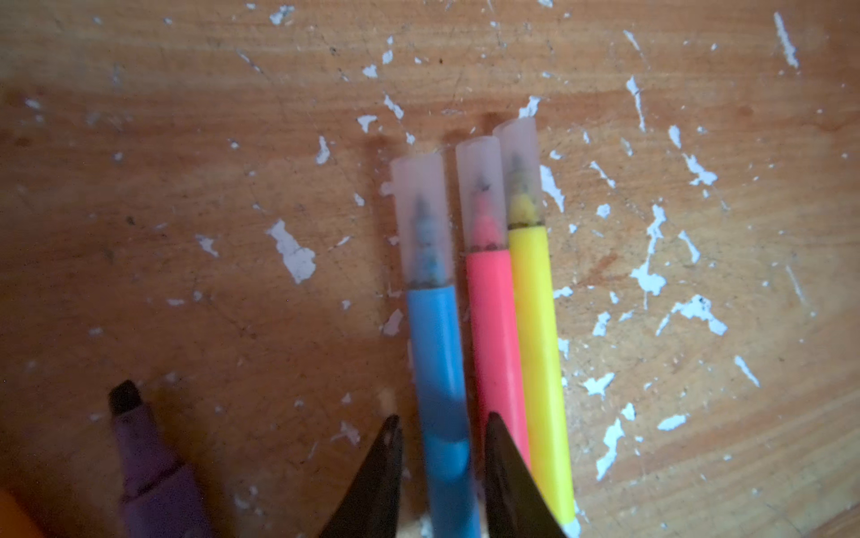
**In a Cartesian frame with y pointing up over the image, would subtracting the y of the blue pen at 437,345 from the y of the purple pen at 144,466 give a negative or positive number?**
Negative

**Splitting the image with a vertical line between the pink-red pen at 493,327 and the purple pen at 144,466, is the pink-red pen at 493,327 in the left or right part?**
Right

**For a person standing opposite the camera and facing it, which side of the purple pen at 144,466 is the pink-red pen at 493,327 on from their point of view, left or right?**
Left

